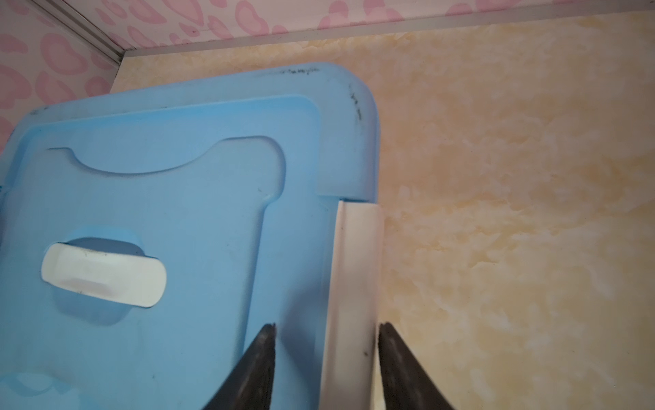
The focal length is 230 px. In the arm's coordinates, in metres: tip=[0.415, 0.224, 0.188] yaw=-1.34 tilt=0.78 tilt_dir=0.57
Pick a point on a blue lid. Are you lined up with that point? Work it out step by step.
Blue lid: at (205, 174)
Where the gripper would land if lowered vertically: (323, 337)
Offset right in the image ≈ -0.070 m
Offset up in the image ≈ 0.074 m
Image right, in the arm's axes = (cos(yaw), sin(yaw)) = (cos(-1.34), sin(-1.34)) = (0.229, -0.973)
Image up, in the arm's axes = (-sin(yaw), cos(yaw)) = (0.973, 0.229)
Move = offset right · image right + offset up · image up = -0.070 · (0.229, -0.973) + 0.074 · (0.973, 0.229) = (0.056, 0.085) m
Goal = tip + move = (0.415, 0.224) + (0.056, 0.085) = (0.471, 0.309) m
Distance to move = √(0.056² + 0.085²) = 0.102 m
Lined up (within 0.02 m)? 0.102 ≥ 0.02, so no
